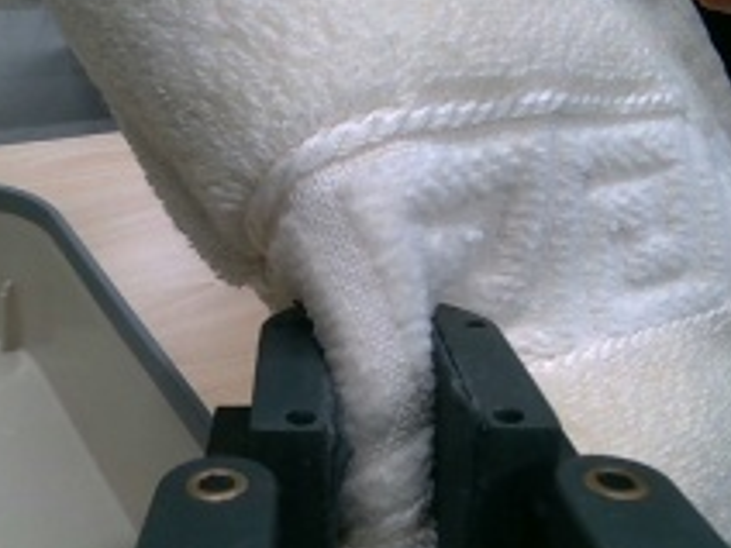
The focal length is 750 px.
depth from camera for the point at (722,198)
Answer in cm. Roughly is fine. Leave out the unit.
15
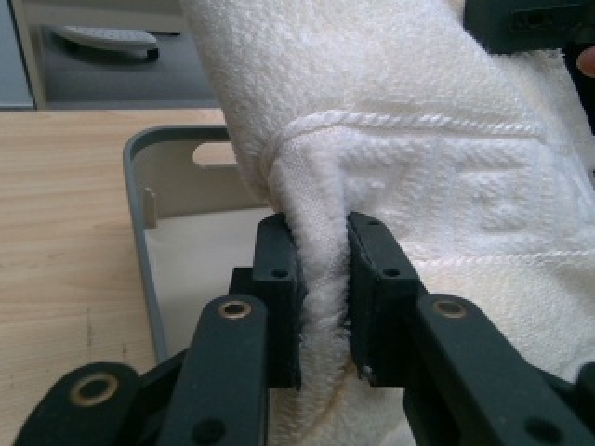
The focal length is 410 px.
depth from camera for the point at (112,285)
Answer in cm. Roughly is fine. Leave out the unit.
29
